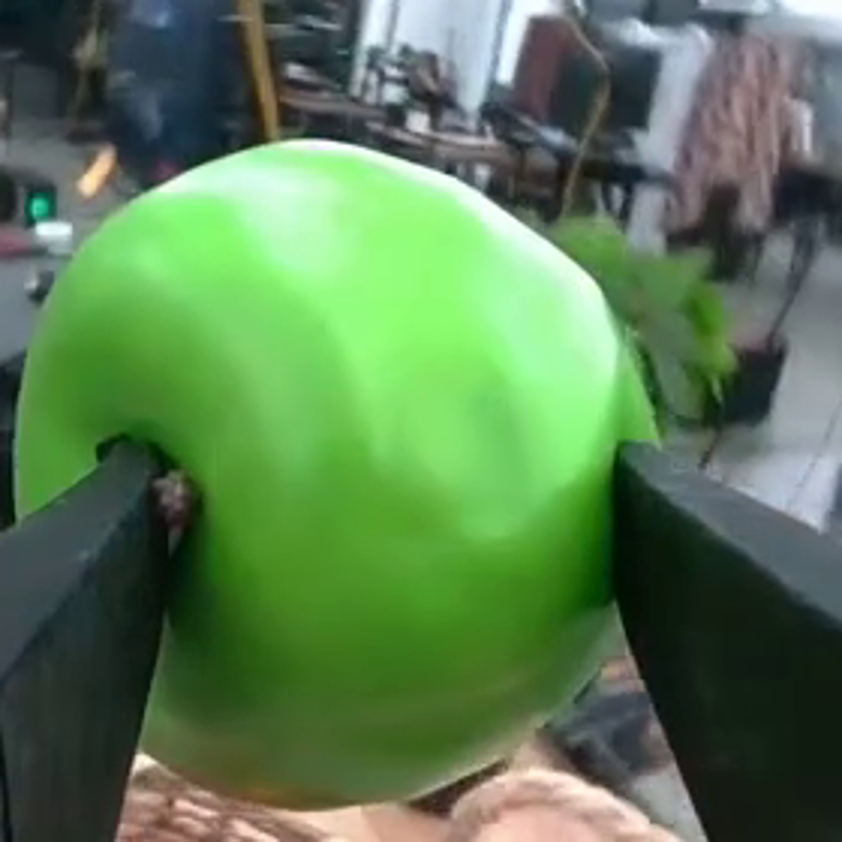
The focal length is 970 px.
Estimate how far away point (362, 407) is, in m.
0.10
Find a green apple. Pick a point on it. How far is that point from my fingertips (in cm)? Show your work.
Where the fingertips would meet: pixel (400, 480), depth ~ 10.9 cm
Green apple: pixel (344, 464), depth ~ 9.5 cm
Ahead = object depth - fingertip depth = 9.5 - 10.9 = -1.4 cm
Right of the fingertips ~ -0.7 cm
Down from the fingertips ~ -0.4 cm
Straight-line distance = sqrt(ahead**2 + right**2 + down**2) = sqrt((-1.4)**2 + (-0.7)**2 + (-0.4)**2) = 1.6 cm
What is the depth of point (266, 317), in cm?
10.0
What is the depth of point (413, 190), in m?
0.11
